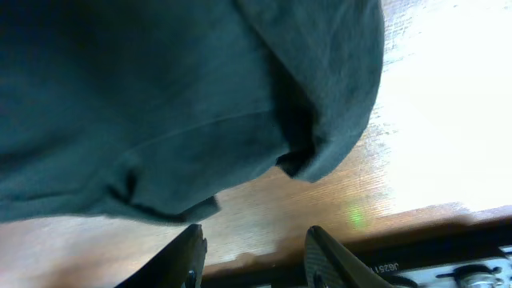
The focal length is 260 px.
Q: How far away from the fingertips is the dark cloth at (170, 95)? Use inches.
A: Approx. 4.0 in.
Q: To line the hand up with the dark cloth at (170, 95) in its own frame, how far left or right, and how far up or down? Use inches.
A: Left: 2.0 in, up: 1.3 in.
